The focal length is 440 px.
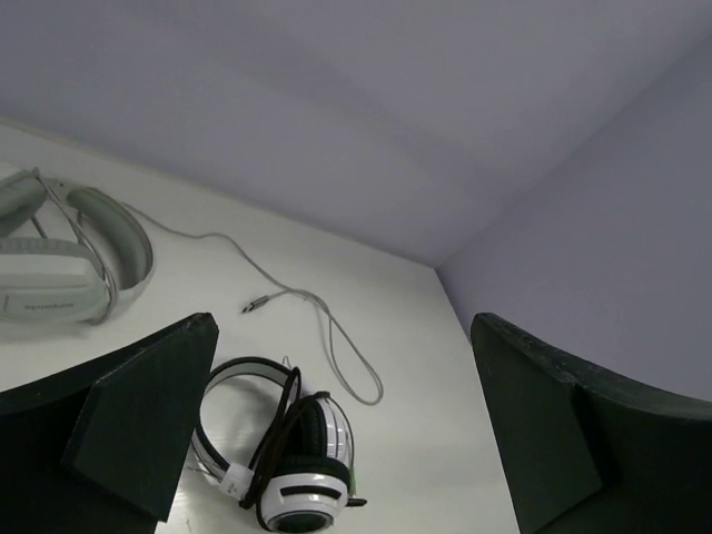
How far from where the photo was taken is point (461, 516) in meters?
0.646

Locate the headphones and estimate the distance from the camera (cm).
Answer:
(285,458), 43.8 cm

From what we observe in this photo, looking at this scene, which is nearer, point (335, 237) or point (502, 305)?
point (335, 237)

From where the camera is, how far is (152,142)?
2.180 ft

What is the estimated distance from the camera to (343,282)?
83.2 centimetres

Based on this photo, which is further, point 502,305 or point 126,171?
point 502,305

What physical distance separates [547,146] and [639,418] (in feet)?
3.122

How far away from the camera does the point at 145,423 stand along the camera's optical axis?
10.4 cm

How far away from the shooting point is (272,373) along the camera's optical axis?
53.4cm

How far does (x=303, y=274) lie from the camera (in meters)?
0.769

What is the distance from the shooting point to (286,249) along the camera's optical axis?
30.76 inches

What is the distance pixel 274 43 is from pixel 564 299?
2.322 feet

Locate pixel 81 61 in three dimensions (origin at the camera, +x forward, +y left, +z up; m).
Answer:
(0.553, 0.357, 0.272)

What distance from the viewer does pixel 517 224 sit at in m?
0.995

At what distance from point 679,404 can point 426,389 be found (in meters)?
0.746

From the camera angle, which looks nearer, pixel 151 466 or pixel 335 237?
pixel 151 466

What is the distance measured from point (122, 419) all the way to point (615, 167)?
977 mm

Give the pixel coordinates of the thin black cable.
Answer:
(274, 439)

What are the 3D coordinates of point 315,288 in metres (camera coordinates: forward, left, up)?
(0.767, 0.077, -0.027)
